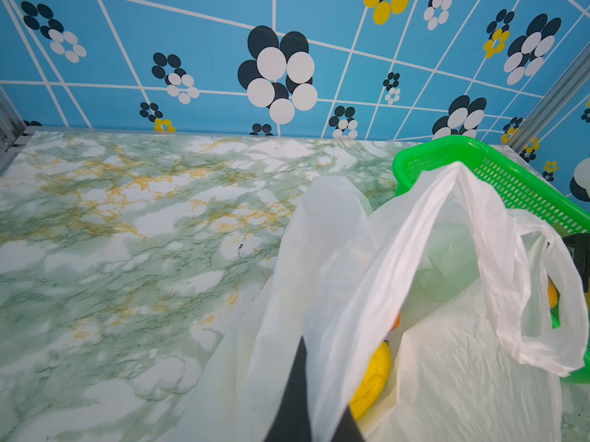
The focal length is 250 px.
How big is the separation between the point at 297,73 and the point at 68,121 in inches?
16.94

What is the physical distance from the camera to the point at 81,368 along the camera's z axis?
26.0cm

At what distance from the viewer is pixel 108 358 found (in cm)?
26.7

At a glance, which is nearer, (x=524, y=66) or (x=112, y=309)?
(x=112, y=309)

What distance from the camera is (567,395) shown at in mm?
296

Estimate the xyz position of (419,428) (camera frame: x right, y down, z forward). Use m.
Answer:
(0.115, 0.177, 0.230)

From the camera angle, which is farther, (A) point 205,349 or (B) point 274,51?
(B) point 274,51

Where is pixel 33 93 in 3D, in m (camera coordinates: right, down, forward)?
(-0.434, -0.200, 0.434)

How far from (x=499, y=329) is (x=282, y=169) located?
0.388 m

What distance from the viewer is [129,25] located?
0.386m

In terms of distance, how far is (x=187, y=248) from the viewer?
0.348 m

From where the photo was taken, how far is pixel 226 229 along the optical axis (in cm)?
37.3

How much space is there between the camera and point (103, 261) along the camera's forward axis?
32.2cm

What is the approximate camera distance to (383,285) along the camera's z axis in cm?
7.8

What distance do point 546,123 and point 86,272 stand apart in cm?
104.1

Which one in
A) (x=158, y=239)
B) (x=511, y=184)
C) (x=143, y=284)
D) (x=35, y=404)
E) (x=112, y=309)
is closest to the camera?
(x=35, y=404)

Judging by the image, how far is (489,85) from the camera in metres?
0.558

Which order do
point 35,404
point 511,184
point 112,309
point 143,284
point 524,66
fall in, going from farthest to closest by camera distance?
point 524,66
point 511,184
point 143,284
point 112,309
point 35,404

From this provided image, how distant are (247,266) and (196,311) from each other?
76 mm

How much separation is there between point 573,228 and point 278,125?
567mm

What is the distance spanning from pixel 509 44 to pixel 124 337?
832 mm

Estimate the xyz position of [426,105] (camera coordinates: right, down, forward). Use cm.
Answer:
(32.3, -26.6, 57.1)
